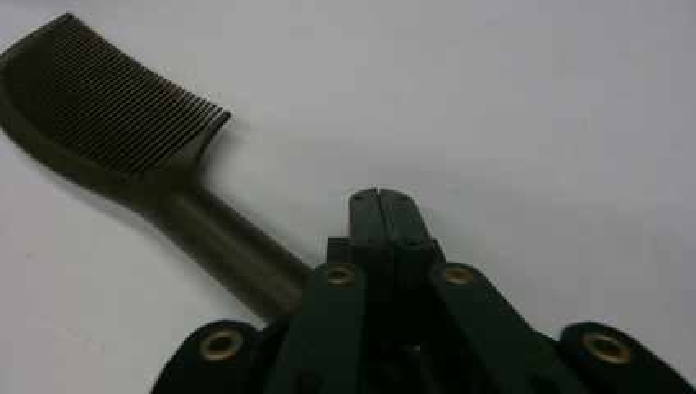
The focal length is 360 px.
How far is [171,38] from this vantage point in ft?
0.508

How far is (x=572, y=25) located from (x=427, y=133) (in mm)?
89

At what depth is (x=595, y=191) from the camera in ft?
0.394

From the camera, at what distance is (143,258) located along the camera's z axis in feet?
0.371

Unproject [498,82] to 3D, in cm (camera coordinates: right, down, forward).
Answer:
(6.0, -4.5, 14.1)

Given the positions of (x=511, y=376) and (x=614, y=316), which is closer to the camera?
(x=511, y=376)

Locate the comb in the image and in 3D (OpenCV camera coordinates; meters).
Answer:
(123,138), at (-0.067, -0.017, 0.106)

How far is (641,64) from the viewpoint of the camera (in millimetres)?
144

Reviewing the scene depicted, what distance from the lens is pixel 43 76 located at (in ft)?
0.416

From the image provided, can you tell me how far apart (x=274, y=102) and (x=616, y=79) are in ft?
0.445

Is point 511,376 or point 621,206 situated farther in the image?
point 621,206

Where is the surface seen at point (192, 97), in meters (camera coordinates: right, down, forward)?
(-0.055, -0.035, 0.127)

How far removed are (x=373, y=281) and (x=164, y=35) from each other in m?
0.147

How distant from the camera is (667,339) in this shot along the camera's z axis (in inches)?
3.95

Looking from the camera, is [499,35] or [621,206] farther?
[499,35]

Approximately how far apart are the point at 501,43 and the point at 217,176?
127mm

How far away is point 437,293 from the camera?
6.6 cm

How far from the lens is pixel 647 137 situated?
0.129 meters
